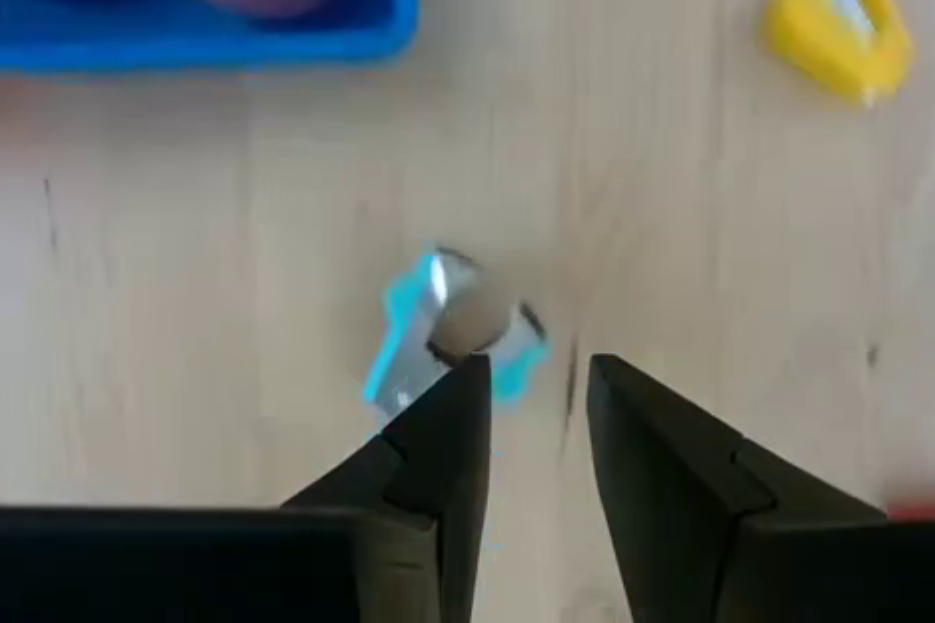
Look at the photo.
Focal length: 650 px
Along the gripper's pointing direction, how far is the fingertip plane from the small blue staple remover @ x=414, y=332? Roughly is fine.

85 mm

left or right of the gripper, the small blue staple remover @ x=414, y=332?

left

